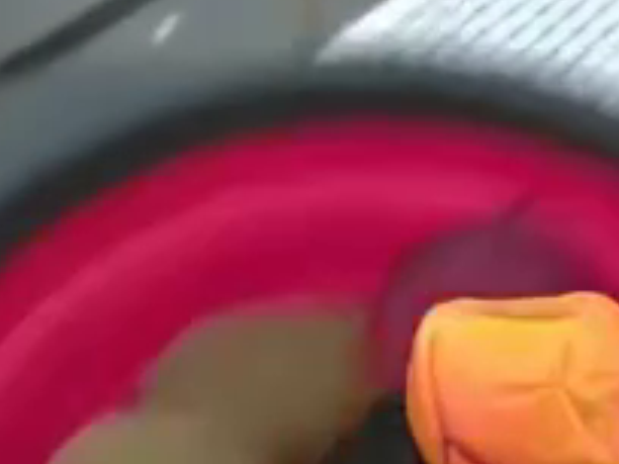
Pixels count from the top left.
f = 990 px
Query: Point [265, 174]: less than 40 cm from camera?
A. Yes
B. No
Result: A
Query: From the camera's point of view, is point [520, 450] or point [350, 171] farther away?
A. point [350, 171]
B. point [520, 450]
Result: A
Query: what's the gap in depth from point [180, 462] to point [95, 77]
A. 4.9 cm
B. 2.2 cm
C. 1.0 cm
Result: A
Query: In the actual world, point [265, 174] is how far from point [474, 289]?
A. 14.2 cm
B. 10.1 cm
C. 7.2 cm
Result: C
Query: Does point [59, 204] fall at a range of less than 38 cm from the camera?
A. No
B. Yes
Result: B
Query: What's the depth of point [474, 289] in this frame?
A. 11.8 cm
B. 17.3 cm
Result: B
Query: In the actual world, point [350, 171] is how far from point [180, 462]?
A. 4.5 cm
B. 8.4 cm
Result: B
